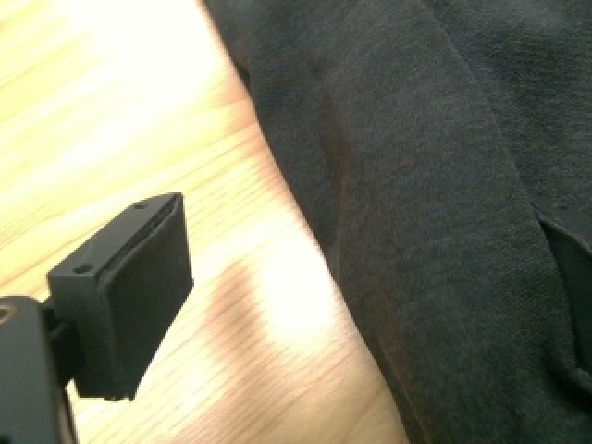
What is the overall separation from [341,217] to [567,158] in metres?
0.063

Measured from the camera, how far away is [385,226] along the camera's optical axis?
3.51 inches

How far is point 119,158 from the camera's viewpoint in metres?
0.141

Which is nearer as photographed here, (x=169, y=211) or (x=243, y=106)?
(x=169, y=211)

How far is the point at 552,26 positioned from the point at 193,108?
118 millimetres

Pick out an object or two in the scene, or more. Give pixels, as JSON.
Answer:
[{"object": "cloth", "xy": [446, 185]}]

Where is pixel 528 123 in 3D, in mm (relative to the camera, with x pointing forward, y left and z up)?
(109, -66, 28)

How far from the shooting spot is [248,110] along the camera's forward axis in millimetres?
140

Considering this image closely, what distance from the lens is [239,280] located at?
118 mm

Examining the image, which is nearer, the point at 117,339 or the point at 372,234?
the point at 117,339

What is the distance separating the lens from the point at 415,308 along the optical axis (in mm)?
82

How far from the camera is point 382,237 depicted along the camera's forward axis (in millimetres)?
89

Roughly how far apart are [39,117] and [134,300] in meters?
0.114

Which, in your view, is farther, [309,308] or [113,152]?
[113,152]

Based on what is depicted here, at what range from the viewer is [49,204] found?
138 mm

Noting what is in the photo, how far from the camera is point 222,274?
119 millimetres

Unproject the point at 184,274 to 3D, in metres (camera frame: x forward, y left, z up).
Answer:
(0.097, 0.026, -0.012)

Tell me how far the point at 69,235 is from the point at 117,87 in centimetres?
5.9
